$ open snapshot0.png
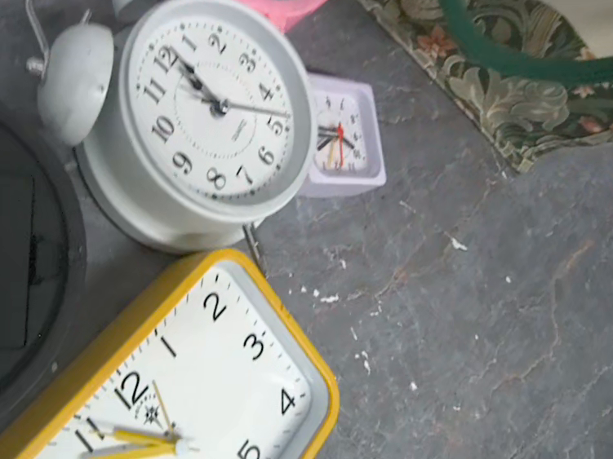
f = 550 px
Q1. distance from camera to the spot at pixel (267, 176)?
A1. 0.262 m

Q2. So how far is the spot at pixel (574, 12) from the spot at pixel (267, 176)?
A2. 0.219 m

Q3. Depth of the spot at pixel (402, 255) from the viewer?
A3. 0.373 m

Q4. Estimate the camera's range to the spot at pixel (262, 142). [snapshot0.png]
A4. 0.263 m

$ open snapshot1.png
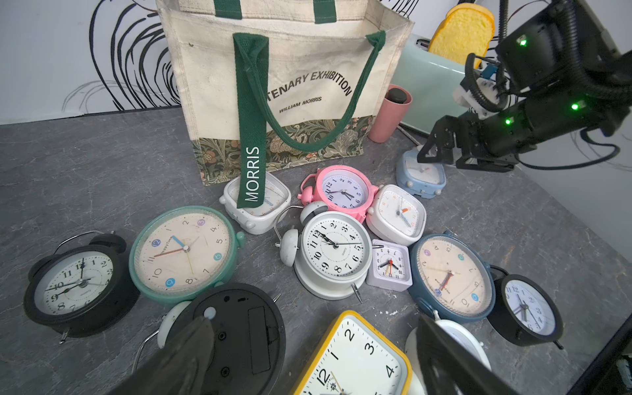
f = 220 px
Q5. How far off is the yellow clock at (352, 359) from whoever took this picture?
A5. 0.255 m

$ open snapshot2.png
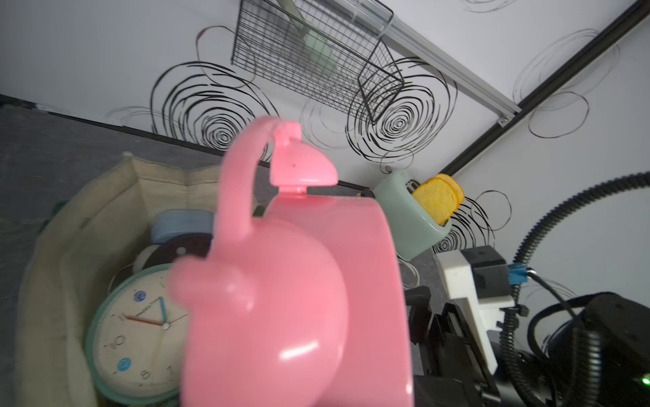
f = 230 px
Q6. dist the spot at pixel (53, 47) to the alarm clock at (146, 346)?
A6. 0.565 m

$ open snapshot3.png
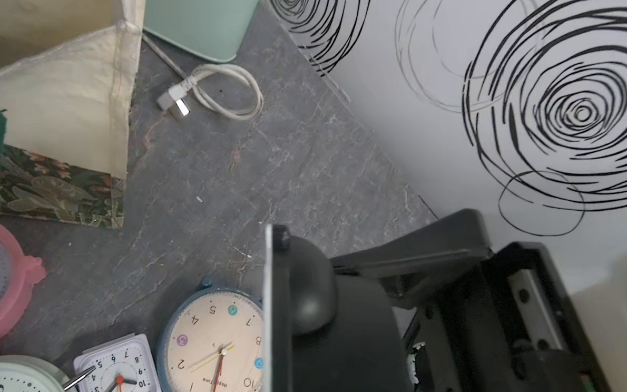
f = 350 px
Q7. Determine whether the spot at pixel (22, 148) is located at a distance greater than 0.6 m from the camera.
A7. no

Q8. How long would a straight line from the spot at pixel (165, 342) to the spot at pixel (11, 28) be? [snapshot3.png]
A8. 0.272 m

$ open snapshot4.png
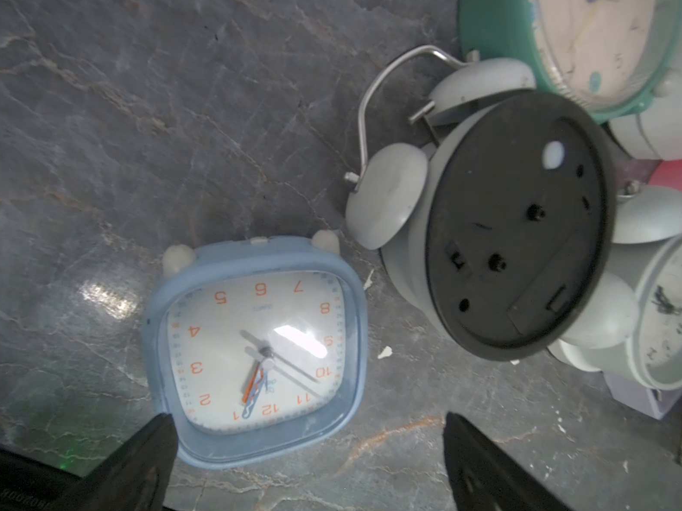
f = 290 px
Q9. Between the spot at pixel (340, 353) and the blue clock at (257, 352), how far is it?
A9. 0.037 m

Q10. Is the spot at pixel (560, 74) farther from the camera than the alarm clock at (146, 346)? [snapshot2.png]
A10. yes

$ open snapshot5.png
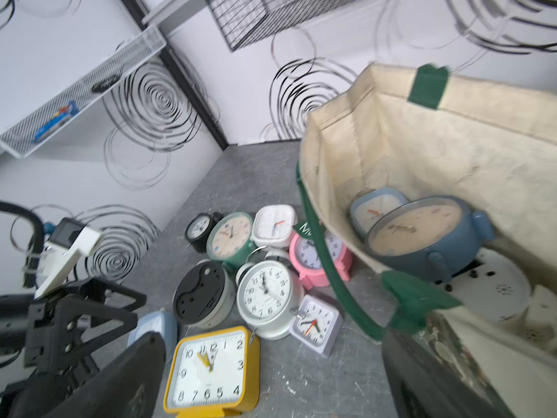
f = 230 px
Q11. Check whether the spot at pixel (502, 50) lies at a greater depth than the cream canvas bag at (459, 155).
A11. yes

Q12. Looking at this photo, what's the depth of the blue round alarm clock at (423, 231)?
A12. 0.290 m

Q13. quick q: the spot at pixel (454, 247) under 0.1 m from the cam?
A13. no

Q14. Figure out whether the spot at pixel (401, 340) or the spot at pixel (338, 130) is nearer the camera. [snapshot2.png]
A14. the spot at pixel (401, 340)

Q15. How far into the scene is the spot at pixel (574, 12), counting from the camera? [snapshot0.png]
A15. 0.350 m

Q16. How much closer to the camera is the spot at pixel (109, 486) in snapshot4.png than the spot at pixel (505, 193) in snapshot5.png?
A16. 0.174 m

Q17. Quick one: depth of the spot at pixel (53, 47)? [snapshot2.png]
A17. 0.429 m

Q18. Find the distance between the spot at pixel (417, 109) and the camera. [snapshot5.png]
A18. 0.285 m

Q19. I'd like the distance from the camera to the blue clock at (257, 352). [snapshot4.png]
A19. 0.117 m

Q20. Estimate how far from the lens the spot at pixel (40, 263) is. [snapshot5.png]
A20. 0.272 m

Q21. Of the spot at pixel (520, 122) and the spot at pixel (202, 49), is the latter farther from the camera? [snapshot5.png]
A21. yes

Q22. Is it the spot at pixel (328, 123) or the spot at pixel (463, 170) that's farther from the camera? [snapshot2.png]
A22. the spot at pixel (463, 170)

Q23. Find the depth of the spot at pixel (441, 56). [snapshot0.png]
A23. 0.425 m

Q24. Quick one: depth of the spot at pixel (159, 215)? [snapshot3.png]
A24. 0.391 m

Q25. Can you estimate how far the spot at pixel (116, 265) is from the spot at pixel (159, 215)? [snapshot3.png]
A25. 0.071 m

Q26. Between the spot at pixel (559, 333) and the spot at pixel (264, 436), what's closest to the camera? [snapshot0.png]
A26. the spot at pixel (264, 436)

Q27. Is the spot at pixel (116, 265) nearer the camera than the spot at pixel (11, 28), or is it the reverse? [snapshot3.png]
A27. the spot at pixel (11, 28)

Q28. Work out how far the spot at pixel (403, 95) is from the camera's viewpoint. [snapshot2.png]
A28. 0.614 m

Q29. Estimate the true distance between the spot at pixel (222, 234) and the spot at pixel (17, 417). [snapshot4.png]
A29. 0.121 m

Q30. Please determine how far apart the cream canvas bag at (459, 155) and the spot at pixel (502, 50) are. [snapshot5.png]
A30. 0.313 m

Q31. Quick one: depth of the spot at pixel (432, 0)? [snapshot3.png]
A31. 0.564 m

